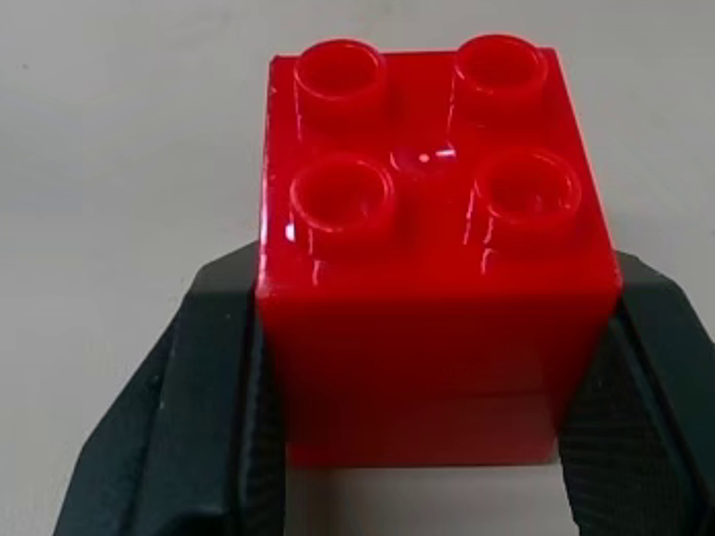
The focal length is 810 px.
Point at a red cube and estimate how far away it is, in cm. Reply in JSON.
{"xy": [438, 272], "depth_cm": 7.0}
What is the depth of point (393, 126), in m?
0.08
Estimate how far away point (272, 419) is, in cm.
7.4
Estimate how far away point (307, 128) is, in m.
0.08
